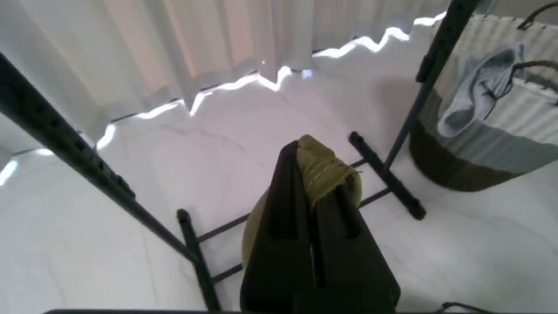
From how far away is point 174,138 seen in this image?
3.872 feet

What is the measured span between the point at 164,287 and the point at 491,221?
42.17 inches

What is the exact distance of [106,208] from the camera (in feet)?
3.31

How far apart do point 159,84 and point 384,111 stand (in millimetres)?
961

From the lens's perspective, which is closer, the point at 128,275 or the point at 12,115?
the point at 12,115

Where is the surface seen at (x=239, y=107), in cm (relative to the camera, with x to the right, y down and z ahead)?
(-17.7, -22.4, 126.7)

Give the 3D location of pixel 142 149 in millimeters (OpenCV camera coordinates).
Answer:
(-557, -35, 1152)

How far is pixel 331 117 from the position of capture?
122.2cm

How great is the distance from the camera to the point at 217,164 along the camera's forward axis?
3.615 feet

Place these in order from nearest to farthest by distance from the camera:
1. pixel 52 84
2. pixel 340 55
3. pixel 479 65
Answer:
pixel 479 65
pixel 52 84
pixel 340 55

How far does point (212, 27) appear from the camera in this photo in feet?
3.58

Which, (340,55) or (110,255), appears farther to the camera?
(340,55)

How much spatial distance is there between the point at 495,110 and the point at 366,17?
88.2 cm

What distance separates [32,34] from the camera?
853mm

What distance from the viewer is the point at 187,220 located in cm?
94.3

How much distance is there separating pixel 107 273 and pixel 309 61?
1152 mm

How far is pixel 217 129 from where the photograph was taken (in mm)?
1201

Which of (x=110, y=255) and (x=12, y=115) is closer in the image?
(x=12, y=115)

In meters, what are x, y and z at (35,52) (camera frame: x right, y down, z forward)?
(-0.764, -0.330, 0.877)

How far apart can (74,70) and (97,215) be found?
525 millimetres

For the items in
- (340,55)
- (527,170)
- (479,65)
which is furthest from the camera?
(340,55)

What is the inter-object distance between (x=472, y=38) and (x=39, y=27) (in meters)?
1.34

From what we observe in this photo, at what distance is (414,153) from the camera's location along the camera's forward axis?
1049 millimetres
